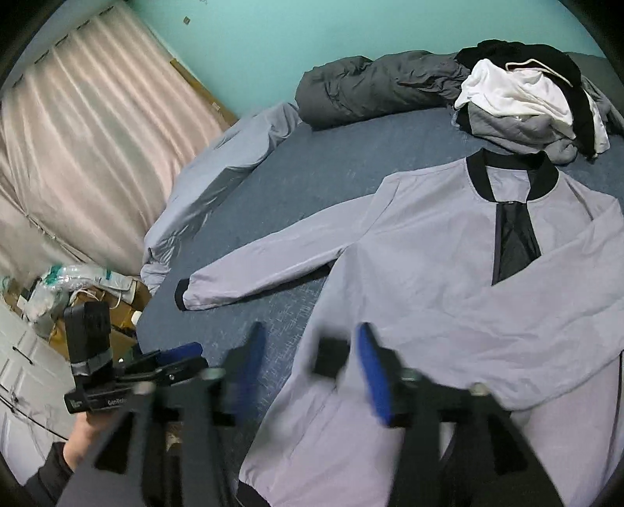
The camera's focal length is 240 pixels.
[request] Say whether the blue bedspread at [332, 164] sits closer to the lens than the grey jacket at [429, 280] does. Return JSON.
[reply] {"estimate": false}
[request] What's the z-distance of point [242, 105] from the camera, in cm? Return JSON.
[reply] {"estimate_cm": 136.8}
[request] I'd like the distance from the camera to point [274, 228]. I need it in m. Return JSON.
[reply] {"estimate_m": 0.579}
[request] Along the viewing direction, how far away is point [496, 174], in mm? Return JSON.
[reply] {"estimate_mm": 310}
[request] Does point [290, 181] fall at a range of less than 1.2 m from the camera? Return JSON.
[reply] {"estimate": true}
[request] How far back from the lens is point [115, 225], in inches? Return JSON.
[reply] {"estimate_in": 41.6}
